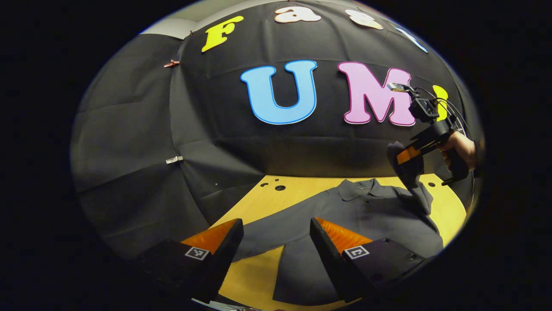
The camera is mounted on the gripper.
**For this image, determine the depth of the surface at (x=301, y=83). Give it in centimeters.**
Depth: 47.9 centimeters.

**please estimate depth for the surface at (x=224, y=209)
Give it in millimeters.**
Depth: 780 millimeters.

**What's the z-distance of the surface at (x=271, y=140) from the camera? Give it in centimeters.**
Somewhere near 65.9 centimeters.

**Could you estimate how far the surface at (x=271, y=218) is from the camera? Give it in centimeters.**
43.0 centimeters or so.

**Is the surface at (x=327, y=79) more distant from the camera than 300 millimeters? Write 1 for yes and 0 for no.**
1

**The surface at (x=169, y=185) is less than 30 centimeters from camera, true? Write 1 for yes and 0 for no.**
0

